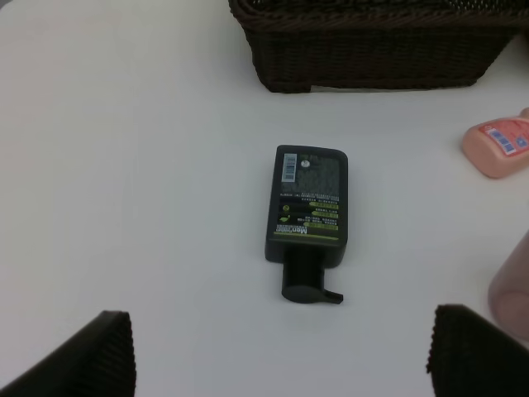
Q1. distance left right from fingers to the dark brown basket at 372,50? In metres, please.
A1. Right by 0.096 m.

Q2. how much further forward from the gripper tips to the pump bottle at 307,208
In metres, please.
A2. Around 0.267 m.

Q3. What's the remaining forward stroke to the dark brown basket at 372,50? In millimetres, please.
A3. Around 389 mm.

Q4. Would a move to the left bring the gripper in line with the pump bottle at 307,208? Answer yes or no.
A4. No.

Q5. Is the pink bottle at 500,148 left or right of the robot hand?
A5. Right.

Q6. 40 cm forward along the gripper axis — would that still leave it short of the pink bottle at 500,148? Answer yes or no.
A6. No.

